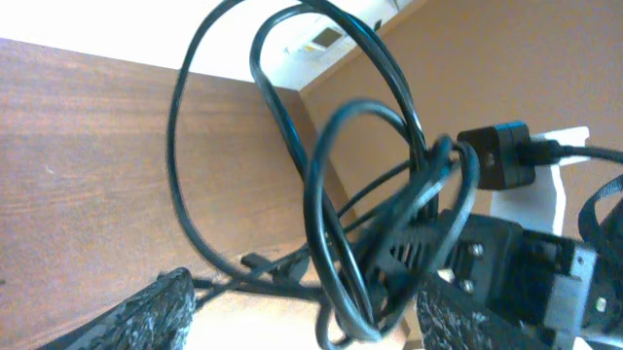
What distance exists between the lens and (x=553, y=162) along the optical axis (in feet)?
0.596

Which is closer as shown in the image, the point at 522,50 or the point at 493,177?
the point at 493,177

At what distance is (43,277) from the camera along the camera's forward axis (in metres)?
0.346

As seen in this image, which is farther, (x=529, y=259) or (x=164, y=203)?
(x=164, y=203)

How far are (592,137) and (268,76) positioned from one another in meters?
0.749

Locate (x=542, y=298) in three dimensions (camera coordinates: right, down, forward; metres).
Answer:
(0.119, 0.064, 0.161)

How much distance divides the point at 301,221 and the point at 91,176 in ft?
1.401

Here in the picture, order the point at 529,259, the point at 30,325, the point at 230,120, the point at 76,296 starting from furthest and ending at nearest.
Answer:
1. the point at 230,120
2. the point at 76,296
3. the point at 30,325
4. the point at 529,259

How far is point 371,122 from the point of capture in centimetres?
91.0

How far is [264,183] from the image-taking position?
0.694 metres

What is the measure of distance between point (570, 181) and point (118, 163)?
882mm

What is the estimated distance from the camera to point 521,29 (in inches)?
27.81

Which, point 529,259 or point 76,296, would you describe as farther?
point 76,296

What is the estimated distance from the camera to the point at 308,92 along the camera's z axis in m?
1.005

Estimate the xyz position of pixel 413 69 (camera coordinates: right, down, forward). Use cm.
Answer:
(26.9, -28.2, 83.7)

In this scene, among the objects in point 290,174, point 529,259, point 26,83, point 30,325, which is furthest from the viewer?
point 290,174

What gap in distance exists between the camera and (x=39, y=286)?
340mm

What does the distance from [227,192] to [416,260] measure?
0.476 metres

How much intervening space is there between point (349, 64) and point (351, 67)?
11 mm

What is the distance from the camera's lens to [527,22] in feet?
2.296

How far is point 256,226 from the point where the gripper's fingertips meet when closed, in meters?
0.542

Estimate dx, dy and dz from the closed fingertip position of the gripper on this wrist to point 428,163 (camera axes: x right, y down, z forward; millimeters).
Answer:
(57, -39, 56)

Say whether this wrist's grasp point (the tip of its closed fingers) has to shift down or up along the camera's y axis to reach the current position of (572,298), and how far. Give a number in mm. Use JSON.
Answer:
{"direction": "down", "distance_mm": 28}

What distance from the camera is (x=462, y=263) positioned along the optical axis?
183mm

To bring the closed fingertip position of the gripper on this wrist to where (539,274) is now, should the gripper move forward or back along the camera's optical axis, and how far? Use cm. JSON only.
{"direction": "forward", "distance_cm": 7.1}

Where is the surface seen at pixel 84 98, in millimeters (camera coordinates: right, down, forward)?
(-339, -115, 466)

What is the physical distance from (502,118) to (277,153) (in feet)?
1.774
